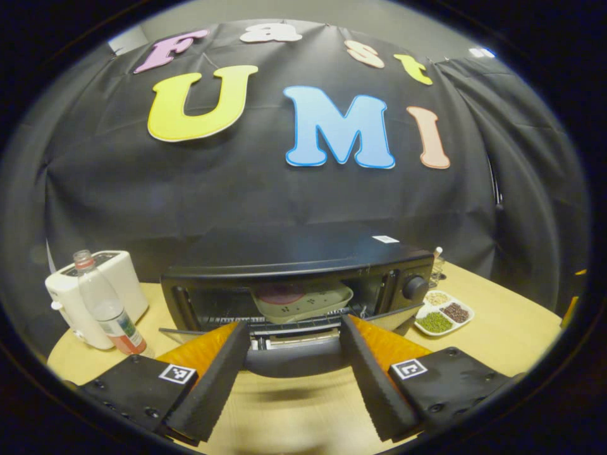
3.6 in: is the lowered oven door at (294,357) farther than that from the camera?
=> Yes.
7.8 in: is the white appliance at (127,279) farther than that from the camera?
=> Yes.
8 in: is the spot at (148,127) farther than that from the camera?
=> Yes.
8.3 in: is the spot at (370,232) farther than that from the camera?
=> Yes.
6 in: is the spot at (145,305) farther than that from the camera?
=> Yes.
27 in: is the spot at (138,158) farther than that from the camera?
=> No.
